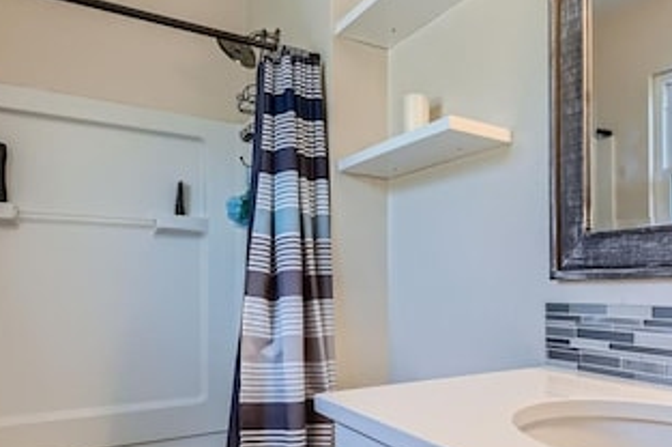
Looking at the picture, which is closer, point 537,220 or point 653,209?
point 653,209

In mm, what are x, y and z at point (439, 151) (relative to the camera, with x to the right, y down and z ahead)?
(277, -183, 1486)

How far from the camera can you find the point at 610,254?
103cm

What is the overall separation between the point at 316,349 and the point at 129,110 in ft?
4.26

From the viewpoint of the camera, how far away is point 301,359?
5.27 feet

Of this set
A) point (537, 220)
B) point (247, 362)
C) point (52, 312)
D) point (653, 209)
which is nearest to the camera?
point (653, 209)

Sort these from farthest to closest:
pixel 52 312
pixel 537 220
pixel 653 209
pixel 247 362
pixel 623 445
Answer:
1. pixel 52 312
2. pixel 247 362
3. pixel 537 220
4. pixel 653 209
5. pixel 623 445

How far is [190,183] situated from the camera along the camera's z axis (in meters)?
2.51

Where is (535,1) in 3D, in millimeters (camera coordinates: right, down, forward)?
(463, -504, 1295)

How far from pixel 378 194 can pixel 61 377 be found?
4.43 feet

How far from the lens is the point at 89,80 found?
244cm

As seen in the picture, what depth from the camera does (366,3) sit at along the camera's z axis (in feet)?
5.46

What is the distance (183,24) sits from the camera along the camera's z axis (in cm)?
191

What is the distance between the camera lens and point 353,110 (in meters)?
1.85

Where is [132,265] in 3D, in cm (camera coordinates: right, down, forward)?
(-75, 18, 239)

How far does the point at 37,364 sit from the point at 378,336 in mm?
1253

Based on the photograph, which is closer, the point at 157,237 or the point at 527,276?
the point at 527,276

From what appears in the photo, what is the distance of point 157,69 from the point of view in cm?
255

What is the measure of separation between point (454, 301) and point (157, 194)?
1.41 m

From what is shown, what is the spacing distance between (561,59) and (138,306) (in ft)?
6.02

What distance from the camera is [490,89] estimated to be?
142 cm

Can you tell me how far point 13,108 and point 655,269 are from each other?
2.16 metres

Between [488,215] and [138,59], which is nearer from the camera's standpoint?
[488,215]
